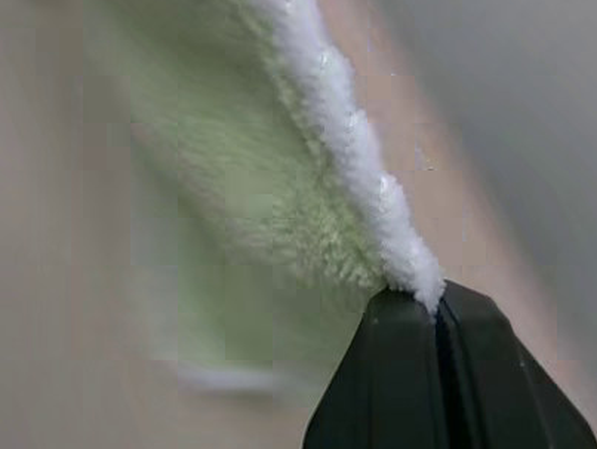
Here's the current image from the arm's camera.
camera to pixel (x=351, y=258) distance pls roughly 9.2 cm
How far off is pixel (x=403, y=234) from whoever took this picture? roughly 8.4 cm
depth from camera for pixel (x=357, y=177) roughly 8.5 cm
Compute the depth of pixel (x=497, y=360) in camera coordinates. roughly 6.7 cm
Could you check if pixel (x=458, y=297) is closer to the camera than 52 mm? no
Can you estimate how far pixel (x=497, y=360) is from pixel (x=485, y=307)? roughly 1.1 cm
